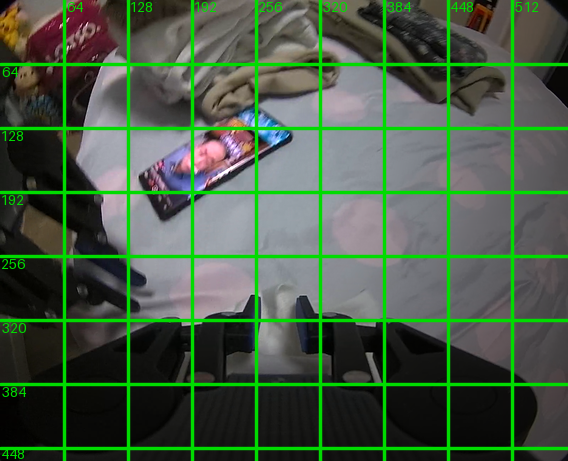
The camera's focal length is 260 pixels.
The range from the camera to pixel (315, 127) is 0.291 metres.
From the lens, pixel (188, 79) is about 0.248 metres away.
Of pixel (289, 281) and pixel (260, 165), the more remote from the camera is pixel (260, 165).
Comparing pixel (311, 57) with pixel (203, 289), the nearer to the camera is pixel (203, 289).
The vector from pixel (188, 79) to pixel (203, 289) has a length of 0.227 metres.
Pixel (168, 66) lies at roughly 0.228 metres from the camera.
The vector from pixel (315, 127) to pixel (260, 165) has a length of 0.086 metres.
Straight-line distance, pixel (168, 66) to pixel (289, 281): 0.258 metres.
